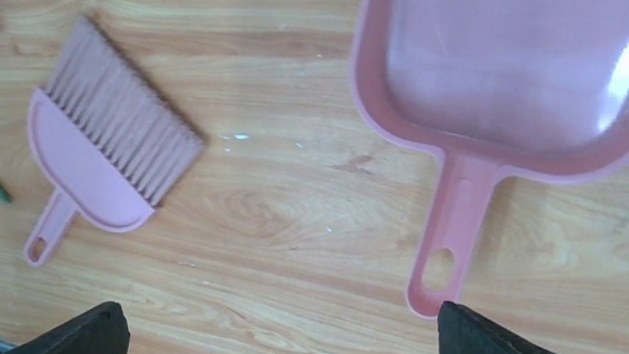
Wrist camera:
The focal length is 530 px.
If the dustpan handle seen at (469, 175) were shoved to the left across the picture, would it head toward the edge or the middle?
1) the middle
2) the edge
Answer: 1) the middle
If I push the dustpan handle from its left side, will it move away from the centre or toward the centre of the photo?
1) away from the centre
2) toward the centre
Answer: 1) away from the centre
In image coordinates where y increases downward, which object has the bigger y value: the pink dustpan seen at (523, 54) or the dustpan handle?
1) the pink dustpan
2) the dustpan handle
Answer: 2) the dustpan handle
